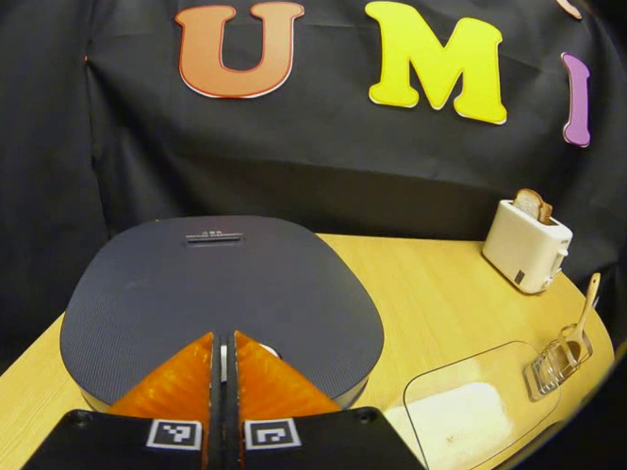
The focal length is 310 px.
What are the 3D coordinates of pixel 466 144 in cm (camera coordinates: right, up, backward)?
(34.9, 20.6, -57.4)

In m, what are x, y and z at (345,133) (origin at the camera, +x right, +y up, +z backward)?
(0.076, 0.234, -0.593)

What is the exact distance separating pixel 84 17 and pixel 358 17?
2.346 ft

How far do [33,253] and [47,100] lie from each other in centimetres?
47.6

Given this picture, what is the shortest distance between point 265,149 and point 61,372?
58.1 centimetres

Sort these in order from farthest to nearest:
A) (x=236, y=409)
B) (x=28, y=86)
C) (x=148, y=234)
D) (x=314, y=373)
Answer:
(x=28, y=86) > (x=148, y=234) > (x=314, y=373) > (x=236, y=409)

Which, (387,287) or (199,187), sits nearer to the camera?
(387,287)

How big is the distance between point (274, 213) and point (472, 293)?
0.48m

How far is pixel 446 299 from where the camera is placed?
0.49 meters

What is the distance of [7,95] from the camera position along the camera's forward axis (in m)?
0.34

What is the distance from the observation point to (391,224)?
698 mm

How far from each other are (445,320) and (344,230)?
0.35 meters

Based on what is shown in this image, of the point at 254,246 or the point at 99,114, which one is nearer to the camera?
the point at 254,246

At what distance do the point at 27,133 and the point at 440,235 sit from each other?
105.9 centimetres

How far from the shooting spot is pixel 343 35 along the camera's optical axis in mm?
500

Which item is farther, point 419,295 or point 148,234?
point 419,295

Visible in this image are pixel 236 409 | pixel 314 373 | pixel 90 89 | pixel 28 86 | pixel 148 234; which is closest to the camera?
pixel 236 409

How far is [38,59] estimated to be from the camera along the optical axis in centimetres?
36.9

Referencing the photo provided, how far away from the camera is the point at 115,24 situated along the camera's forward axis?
0.46m

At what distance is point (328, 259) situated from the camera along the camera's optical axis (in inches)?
9.03

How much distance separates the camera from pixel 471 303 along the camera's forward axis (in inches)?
18.89

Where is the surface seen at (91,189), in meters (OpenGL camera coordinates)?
(-0.598, 0.136, -0.650)

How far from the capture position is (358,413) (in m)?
0.08
